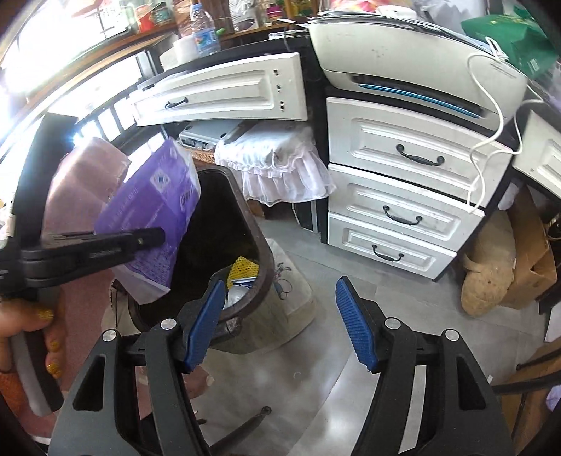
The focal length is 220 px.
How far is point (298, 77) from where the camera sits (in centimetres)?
33.0

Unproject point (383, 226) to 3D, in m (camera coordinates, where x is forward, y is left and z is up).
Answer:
(0.569, -0.291, 0.005)

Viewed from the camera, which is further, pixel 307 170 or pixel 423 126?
pixel 307 170

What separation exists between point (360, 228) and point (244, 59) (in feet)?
1.782

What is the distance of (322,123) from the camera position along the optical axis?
456 millimetres

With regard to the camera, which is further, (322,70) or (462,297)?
(462,297)

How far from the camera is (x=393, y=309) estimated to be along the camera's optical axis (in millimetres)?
639

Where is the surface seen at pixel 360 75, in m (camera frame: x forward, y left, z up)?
(0.305, -0.145, 0.276)

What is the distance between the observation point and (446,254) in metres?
0.493

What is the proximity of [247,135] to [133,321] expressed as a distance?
0.590m

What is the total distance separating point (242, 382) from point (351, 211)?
2.122 ft

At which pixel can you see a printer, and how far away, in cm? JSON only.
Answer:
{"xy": [405, 62], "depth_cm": 22.6}

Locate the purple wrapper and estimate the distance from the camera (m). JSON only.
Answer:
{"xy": [157, 210], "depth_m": 0.192}

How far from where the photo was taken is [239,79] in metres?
0.383

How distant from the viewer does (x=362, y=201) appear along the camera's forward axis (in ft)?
1.780

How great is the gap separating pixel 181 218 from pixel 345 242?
1.958ft

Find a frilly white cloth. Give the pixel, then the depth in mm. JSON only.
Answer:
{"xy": [277, 164], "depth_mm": 547}

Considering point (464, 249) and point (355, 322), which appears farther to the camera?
point (464, 249)

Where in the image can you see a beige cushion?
(489,274)

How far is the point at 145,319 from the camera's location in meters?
0.235

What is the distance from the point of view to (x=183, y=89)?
0.466 m
